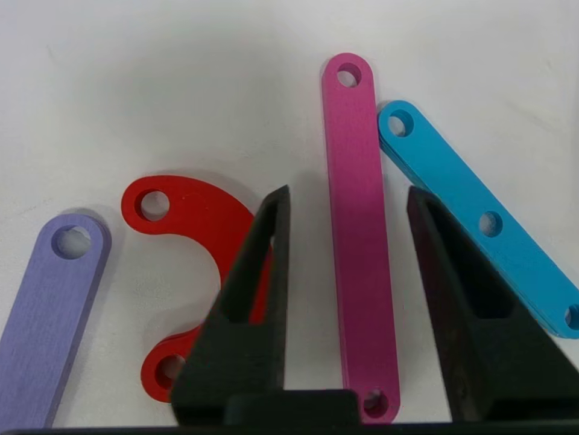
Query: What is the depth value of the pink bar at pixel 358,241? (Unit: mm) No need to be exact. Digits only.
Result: 133
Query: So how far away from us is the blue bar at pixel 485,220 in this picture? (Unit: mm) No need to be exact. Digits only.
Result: 144
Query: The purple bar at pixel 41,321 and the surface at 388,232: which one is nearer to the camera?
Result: purple bar at pixel 41,321
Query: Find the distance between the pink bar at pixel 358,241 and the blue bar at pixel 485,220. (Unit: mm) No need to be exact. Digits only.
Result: 54
